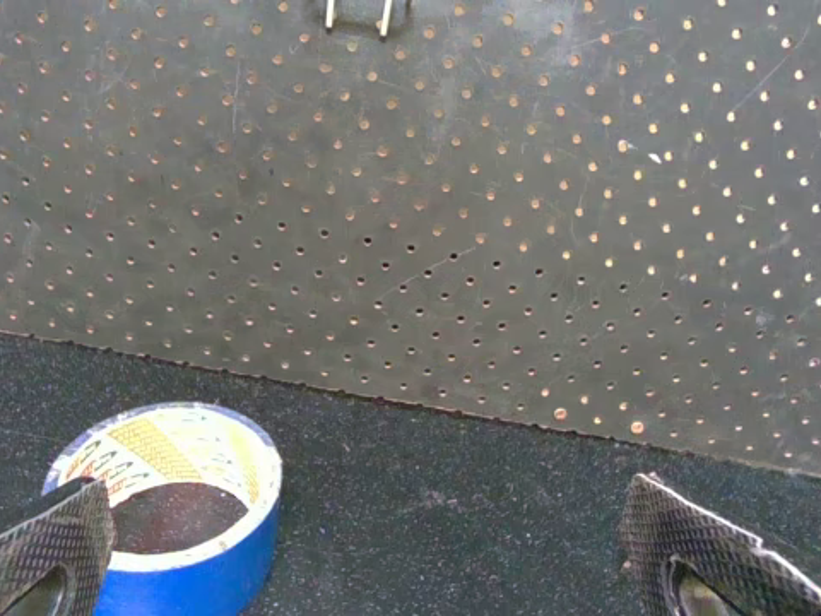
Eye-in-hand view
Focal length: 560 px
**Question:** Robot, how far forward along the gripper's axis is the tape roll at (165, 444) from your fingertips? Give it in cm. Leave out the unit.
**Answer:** 12.7

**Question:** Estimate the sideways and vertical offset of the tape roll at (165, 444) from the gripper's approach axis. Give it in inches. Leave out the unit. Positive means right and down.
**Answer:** [-3.9, 4.1]

